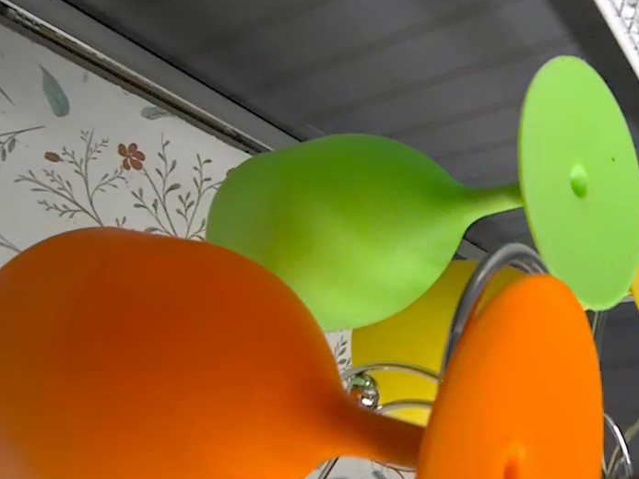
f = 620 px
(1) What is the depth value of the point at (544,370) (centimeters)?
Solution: 12.6 cm
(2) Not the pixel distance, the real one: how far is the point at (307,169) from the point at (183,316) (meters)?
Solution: 0.103 m
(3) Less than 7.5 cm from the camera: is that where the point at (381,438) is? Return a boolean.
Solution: false
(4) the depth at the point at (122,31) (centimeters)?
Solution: 49.8 cm
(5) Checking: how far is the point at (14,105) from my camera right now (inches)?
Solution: 16.5 in
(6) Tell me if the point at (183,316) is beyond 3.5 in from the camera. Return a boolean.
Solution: true
